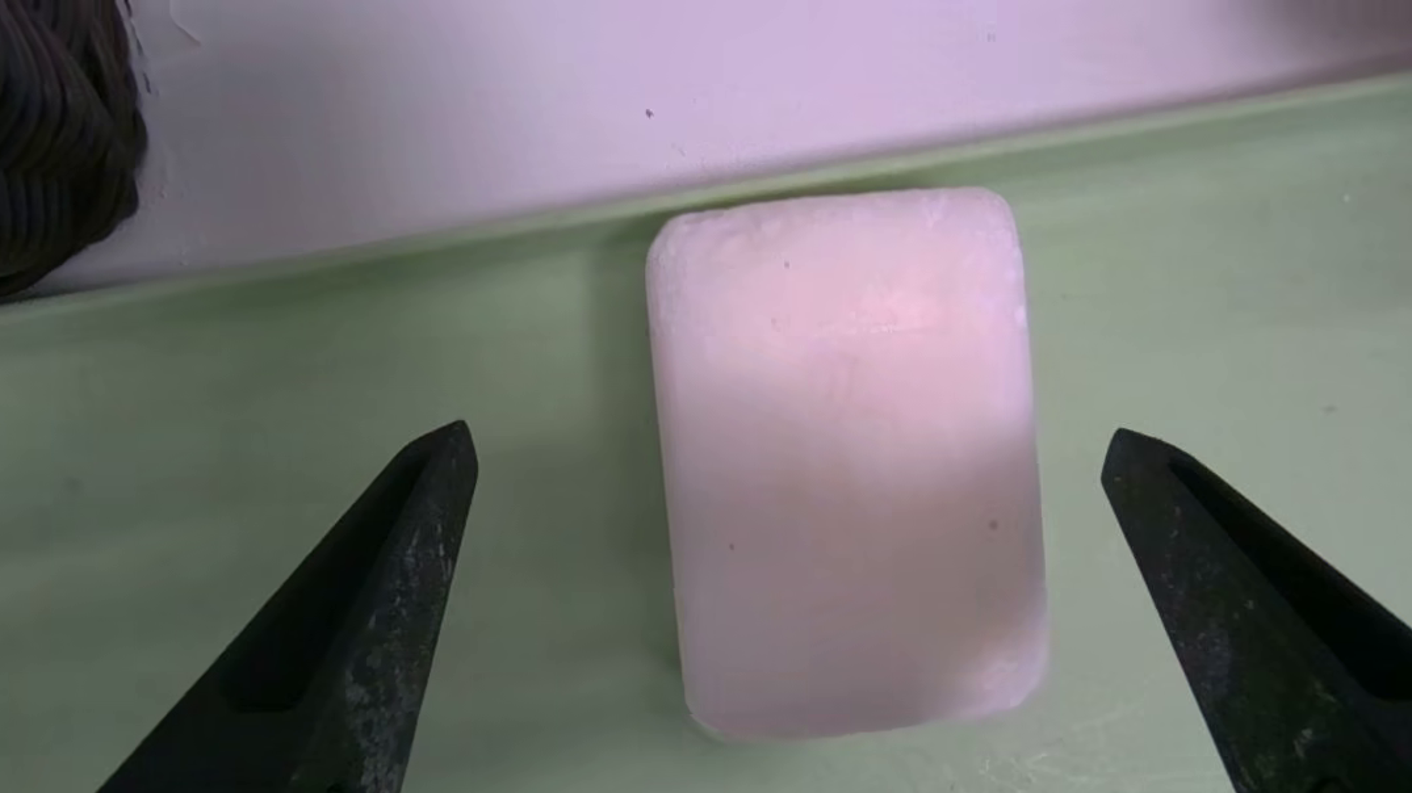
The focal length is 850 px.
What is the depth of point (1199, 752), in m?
0.168
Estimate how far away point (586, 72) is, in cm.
16.0
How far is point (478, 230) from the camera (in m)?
0.158
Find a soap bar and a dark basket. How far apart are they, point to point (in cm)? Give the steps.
Soap bar: pixel (847, 458), depth ≈ 13.4 cm
Dark basket: pixel (3, 145), depth ≈ 11.0 cm
Gap across the image ≈ 12.1 cm
Depth gap = 13.4 - 11.0 = 2.4 cm
Total distance = √(gap across the image² + depth gap²) = √(12.1² + 2.4²) = 12.3 cm
